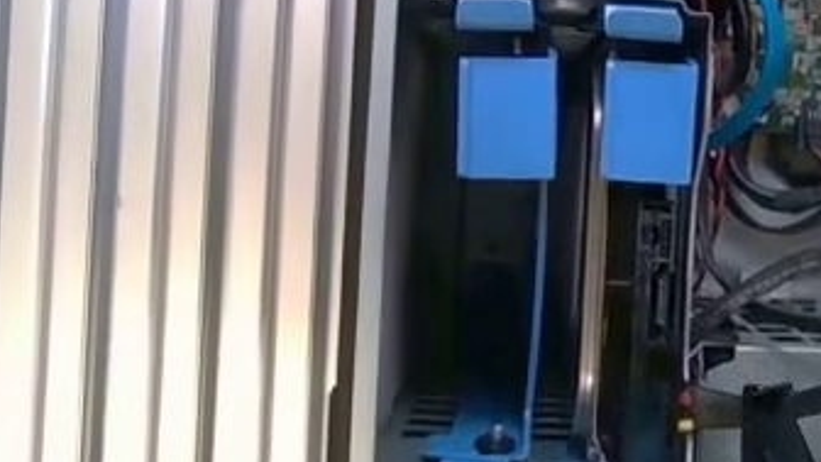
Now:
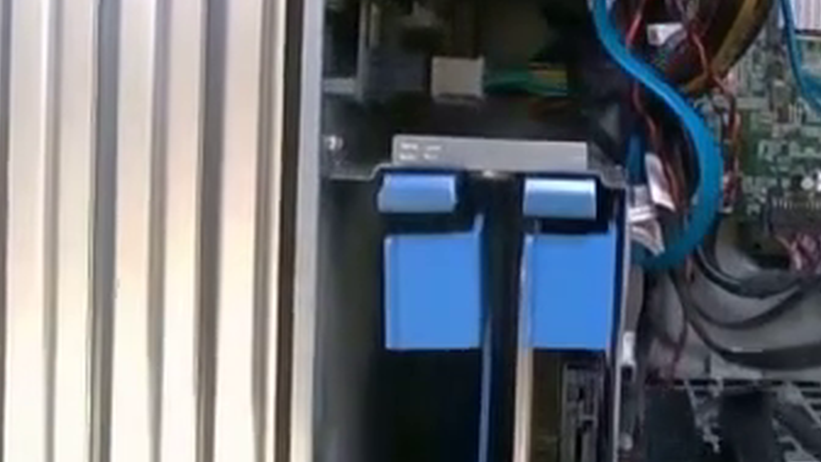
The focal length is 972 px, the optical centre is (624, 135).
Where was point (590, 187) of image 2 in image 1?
[673, 12]
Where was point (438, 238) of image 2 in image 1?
[514, 61]
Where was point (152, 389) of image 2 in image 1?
[158, 303]
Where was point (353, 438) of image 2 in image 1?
[398, 311]
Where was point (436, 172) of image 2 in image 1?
out of view
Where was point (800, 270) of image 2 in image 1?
out of view
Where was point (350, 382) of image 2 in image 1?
[399, 246]
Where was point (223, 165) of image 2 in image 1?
[240, 68]
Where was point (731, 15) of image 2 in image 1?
out of view
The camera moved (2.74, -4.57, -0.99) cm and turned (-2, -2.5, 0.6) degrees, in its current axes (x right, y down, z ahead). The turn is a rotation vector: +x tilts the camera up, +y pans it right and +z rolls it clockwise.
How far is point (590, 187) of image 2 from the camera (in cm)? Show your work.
Same point in image 1: (673, 12)
Lens distortion: small
Without the rotation = (673, 12) rotated by (2, 2.5, -0.6) degrees = (715, -24)
Shift in y = -24 - 187 = -211 px
Pixels from centre = -24 - 135 = -159 px
Depth = (focal length × move down - pixels from centre × move ahead) / shift = (972 × (-4.57) - (-159) × (-0.99)) / (-211) = (-4442.04 - 157.41) / (-211) = -4599.45 / (-211) = 21.8 cm
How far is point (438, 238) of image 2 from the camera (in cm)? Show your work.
Same point in image 1: (514, 61)
Lens distortion: small
Without the rotation = (514, 61) rotated by (2, 2.5, -0.6) degrees = (556, 28)
Shift in y = 28 - 238 = -210 px
Pixels from centre = 28 - 135 = -107 px
Depth = (focal length × move down - pixels from centre × move ahead) / shift = (972 × (-4.57) - (-107) × (-0.99)) / (-210) = (-4442.04 - 105.93) / (-210) = -4547.97 / (-210) = 21.7 cm
